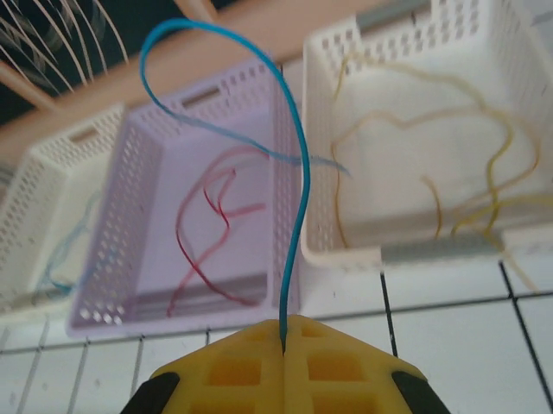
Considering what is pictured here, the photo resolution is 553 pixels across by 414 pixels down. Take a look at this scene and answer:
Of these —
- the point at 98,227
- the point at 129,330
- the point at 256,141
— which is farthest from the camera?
the point at 256,141

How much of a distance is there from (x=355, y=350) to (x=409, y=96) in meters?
0.400

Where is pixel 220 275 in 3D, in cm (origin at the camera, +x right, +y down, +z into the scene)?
(-6.7, 7.8, 40.9)

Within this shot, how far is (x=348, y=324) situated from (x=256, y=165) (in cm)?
24.3

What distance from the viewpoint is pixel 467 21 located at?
0.377 meters

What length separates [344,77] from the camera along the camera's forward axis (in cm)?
44.8

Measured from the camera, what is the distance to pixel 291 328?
8.2cm

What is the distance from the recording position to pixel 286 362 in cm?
6.7

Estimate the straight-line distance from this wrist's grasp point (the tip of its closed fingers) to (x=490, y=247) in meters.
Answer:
0.196

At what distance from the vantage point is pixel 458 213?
322 mm

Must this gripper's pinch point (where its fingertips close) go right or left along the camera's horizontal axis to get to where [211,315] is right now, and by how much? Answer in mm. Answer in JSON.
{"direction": "left", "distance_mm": 58}

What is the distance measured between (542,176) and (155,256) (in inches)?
17.57

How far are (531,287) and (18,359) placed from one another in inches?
25.82

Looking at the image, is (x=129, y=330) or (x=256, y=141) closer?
(x=129, y=330)

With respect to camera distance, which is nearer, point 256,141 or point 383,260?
point 383,260

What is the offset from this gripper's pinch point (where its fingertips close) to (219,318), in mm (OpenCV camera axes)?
(-51, 58, 197)

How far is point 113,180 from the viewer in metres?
0.475

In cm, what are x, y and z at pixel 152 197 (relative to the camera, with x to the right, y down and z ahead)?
(-19.1, -2.0, 52.6)

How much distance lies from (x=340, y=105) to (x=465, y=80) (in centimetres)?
14.4

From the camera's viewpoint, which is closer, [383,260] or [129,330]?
[383,260]

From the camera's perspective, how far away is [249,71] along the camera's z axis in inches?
17.99

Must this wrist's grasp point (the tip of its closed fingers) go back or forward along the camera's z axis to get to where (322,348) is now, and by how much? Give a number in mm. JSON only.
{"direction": "back", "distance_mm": 21}

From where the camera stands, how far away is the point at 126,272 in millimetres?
456

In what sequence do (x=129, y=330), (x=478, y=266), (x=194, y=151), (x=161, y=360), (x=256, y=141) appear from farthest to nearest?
(x=194, y=151), (x=256, y=141), (x=161, y=360), (x=129, y=330), (x=478, y=266)

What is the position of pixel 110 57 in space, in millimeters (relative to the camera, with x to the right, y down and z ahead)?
(-263, -243, 536)

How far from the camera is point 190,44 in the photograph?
1.705 feet

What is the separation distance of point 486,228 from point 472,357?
0.112 m
